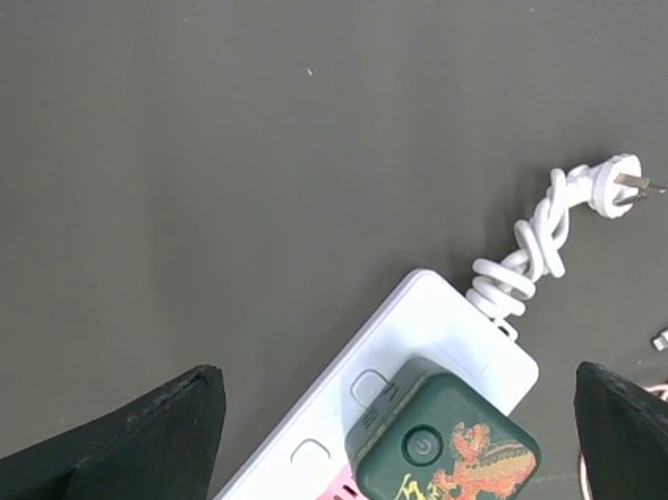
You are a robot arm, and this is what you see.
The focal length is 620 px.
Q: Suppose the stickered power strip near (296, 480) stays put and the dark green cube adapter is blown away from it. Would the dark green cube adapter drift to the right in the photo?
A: Yes.
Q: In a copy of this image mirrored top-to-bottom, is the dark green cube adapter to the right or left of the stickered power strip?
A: Right.
